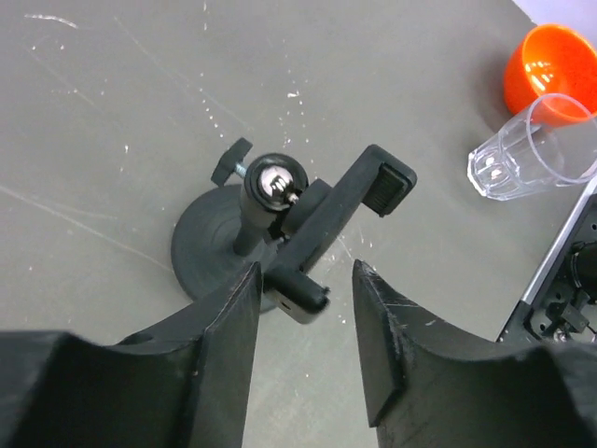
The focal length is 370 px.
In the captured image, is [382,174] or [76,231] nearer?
[382,174]

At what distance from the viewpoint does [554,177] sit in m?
0.308

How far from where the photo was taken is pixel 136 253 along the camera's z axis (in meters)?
0.292

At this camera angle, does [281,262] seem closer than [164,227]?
Yes

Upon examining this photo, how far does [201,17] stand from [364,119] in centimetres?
18.8

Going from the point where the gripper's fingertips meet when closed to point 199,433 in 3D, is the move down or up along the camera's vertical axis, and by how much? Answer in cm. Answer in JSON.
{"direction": "down", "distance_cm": 2.4}

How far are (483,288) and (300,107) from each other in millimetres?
257

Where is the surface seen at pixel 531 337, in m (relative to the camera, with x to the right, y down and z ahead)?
(0.230, 0.114, 0.364)

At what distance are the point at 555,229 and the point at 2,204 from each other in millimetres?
529

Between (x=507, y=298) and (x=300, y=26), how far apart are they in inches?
13.89

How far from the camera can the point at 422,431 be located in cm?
6.7

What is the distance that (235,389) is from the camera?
10.3 cm

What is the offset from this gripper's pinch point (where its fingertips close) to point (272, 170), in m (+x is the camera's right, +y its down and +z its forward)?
(-0.013, -0.041, 0.000)

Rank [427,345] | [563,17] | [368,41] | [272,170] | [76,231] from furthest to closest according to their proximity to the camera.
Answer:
1. [563,17]
2. [368,41]
3. [76,231]
4. [272,170]
5. [427,345]

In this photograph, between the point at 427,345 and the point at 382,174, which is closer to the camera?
the point at 427,345

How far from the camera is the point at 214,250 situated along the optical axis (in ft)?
0.981

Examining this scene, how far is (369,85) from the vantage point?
1.258 ft

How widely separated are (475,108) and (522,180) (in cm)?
11.8

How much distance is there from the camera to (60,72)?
30.7 centimetres

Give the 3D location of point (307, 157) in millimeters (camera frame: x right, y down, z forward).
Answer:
(4, -64, 348)

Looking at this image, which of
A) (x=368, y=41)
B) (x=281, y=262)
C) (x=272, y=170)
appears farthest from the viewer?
(x=368, y=41)

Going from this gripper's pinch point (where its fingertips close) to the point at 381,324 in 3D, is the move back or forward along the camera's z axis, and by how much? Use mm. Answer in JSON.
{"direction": "back", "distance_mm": 57}

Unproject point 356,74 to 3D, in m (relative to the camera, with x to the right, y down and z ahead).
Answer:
(0.056, -0.158, 0.382)

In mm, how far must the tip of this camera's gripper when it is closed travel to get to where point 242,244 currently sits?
137

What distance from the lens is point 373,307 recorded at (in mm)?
103

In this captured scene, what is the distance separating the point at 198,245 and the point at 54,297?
4.39 inches

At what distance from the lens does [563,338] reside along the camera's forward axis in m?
0.356
